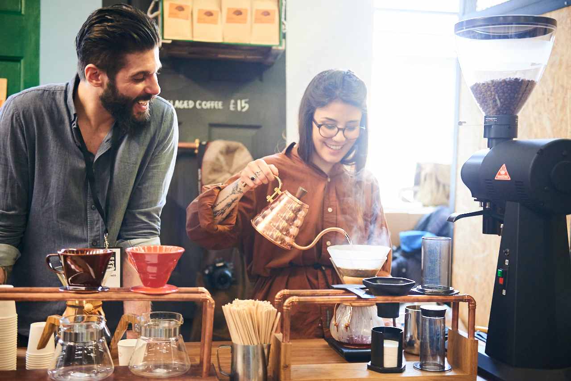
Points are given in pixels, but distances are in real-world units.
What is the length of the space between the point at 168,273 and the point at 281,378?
39 cm

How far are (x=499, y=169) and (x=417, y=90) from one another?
478 centimetres

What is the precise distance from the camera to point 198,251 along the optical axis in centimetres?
368

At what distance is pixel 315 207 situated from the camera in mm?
2420

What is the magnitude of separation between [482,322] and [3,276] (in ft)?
8.16

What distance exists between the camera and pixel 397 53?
6094 millimetres

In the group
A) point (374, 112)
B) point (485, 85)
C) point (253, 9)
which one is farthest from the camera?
point (374, 112)

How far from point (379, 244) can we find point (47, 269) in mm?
1365

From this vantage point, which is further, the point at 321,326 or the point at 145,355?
the point at 321,326

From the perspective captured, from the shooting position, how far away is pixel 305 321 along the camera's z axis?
221 centimetres

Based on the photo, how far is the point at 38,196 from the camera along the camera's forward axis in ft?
7.13

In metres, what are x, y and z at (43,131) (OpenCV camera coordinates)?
(-0.93, -0.23, 2.16)

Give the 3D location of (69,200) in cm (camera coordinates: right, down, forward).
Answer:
(-84, 4, 220)

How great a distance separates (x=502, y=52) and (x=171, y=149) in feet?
4.35

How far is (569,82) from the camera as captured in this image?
8.80 ft

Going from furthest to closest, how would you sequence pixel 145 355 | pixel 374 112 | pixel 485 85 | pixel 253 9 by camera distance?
pixel 374 112 → pixel 253 9 → pixel 485 85 → pixel 145 355

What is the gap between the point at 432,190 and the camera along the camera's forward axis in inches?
222

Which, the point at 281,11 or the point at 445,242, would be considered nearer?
the point at 445,242

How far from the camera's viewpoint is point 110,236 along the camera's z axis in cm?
224

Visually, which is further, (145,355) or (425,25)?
(425,25)

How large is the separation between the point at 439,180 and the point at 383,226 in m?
3.40

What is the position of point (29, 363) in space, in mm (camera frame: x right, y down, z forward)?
(-672, 454, 1489)

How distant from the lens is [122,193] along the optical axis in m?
2.24
